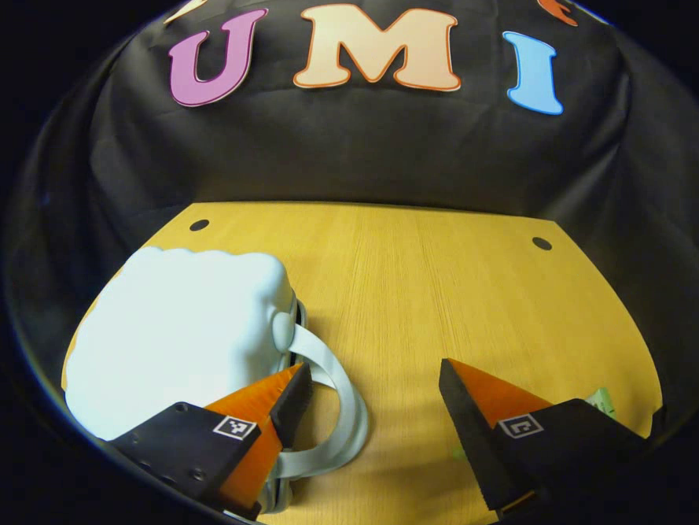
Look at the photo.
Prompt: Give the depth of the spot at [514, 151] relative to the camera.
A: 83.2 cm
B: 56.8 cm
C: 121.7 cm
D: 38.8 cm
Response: D

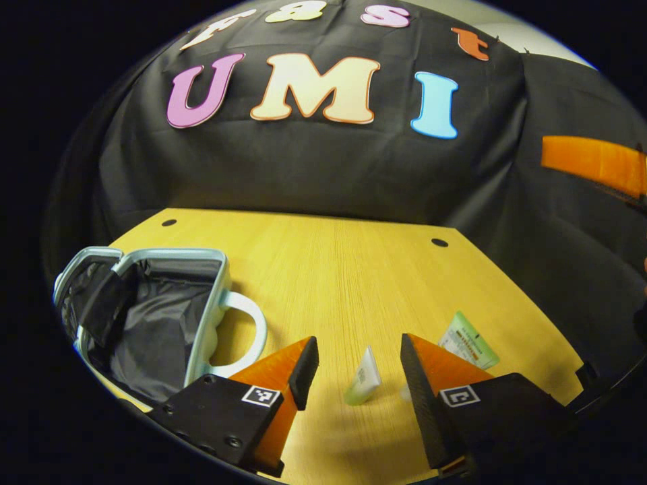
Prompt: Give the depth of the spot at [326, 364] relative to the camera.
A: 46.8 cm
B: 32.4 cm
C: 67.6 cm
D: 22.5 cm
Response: D

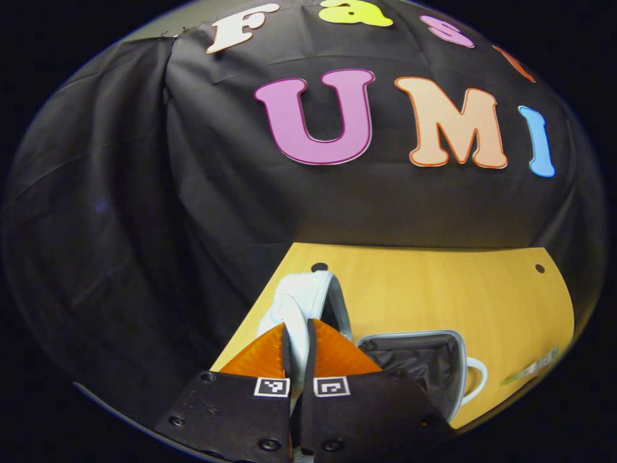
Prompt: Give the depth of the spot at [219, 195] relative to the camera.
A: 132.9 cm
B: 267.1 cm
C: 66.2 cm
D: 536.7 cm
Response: C

